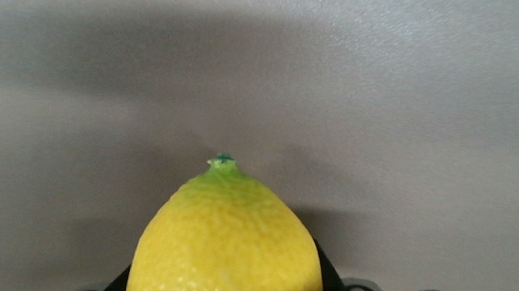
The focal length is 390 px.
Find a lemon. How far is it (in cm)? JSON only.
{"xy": [225, 278], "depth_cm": 10.1}
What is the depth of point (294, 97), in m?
0.15
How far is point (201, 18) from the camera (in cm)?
14.8
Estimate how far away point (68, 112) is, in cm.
15.7
